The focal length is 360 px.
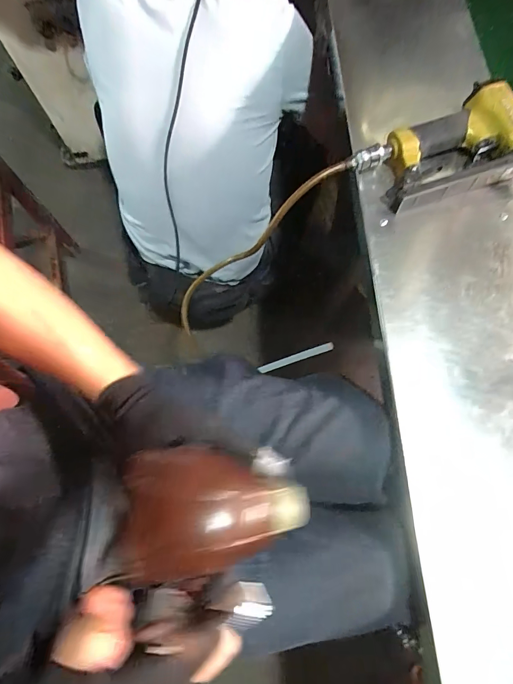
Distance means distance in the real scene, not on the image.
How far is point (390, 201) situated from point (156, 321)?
0.957m

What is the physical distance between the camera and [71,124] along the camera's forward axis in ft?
4.045

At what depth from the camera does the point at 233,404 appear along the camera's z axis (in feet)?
1.329

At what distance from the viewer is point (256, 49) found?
64.5 cm

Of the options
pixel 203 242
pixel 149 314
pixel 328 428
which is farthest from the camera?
pixel 149 314

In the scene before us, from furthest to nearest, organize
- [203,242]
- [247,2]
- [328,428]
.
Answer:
[203,242] → [247,2] → [328,428]

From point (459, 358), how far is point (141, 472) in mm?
346

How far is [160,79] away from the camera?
67.1cm

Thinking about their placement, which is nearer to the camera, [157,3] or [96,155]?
[157,3]

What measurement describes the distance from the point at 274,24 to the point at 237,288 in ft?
1.599

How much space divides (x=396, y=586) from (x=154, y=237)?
77.6 cm

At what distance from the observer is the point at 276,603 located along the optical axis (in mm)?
324

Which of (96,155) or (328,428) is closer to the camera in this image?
(328,428)

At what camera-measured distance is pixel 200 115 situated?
69.5cm

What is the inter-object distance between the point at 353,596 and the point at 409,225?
1.409 feet

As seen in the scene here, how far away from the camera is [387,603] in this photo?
0.311 meters

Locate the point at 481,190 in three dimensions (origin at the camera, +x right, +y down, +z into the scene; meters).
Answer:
(0.301, -0.199, 0.472)

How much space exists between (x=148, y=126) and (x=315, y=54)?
325 millimetres

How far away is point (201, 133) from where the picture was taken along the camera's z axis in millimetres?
708

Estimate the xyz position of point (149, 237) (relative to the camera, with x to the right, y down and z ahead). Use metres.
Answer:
(-0.229, -0.223, 0.835)

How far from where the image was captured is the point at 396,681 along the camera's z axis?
0.822 meters

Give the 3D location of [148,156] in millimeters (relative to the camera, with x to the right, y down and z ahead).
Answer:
(-203, -351, 745)

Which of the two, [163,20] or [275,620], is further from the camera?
[163,20]
